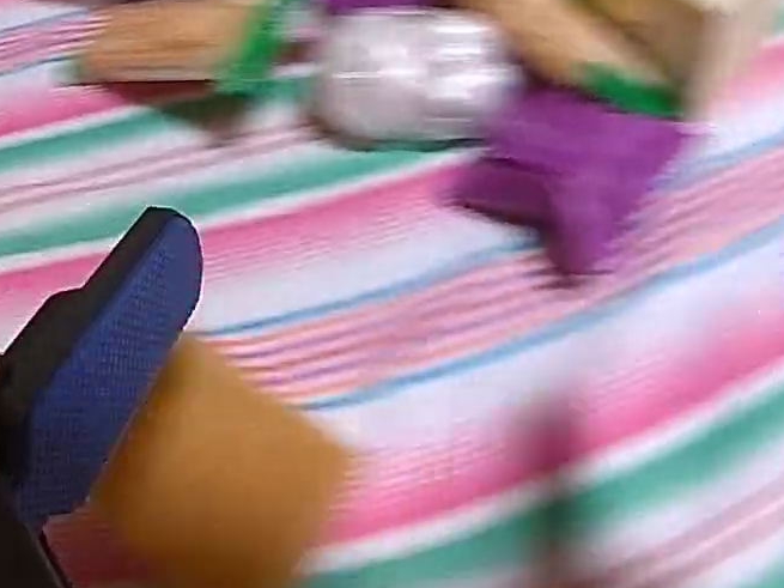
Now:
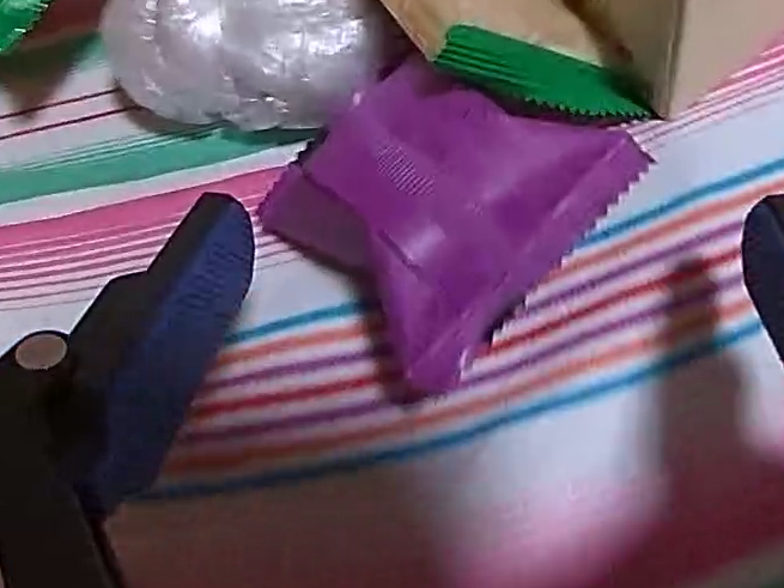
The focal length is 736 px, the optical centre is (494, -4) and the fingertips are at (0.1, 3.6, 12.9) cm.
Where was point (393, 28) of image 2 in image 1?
[527, 67]
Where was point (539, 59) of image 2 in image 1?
[629, 81]
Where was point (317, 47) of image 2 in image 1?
[478, 83]
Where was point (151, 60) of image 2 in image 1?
[356, 99]
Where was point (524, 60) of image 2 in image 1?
[623, 82]
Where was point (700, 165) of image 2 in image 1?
[719, 142]
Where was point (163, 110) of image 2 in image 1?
[369, 133]
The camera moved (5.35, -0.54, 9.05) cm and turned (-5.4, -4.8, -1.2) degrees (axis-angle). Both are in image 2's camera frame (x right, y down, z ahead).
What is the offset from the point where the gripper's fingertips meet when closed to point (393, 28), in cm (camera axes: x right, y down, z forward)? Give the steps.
Match in image 1: (527, 67)
Lens distortion: small
Without the rotation = (527, 67) rotated by (5.4, 4.8, 1.2) degrees = (588, -1)
Parallax in x = 588 - 393 = 195 px
Pixels from centre = 588 - 494 = 94 px
Depth = (focal length * move right - pixels from centre * move ahead) / parallax = (736 * 5.35 - 94 * 9.05) / 195 = (3937.6 - 850.7) / 195 = 3086.9 / 195 = 15.8 cm
Right of the camera = (x - centre x) * depth / focal length = (393 - 494) * 15.8 / 736 = -2.2 cm
Down from the camera = (y - centre y) * depth / focal length = (28 - (-4)) * 15.8 / 736 = 0.7 cm
Offset = (right, down, depth) - fingertips = (-2.2, 0.7, 15.8) - (0.1, 3.6, 12.9) = (-2.3, -2.9, 2.9) cm
Between the fingers? no
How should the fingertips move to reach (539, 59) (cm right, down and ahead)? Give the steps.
Match in image 1: (629, 81)
Lens distortion: small
Without the rotation = (629, 81) rotated by (5.4, 4.8, 1.2) degrees = (692, 16)
Parallax in x = 692 - 539 = 153 px
Pixels from centre = 692 - 494 = 198 px
Depth = (focal length * move right - pixels from centre * move ahead) / parallax = (736 * 5.35 - 198 * 9.05) / 153 = (3937.6 - 1791.9) / 153 = 2145.7 / 153 = 14.0 cm
Right of the camera = (x - centre x) * depth / focal length = (539 - 494) * 14.0 / 736 = 0.9 cm
Down from the camera = (y - centre y) * depth / focal length = (59 - (-4)) * 14.0 / 736 = 1.2 cm
Offset = (right, down, depth) - fingertips = (0.9, 1.2, 14.0) - (0.1, 3.6, 12.9) = (0.8, -2.4, 1.1) cm
Between the fingers? no
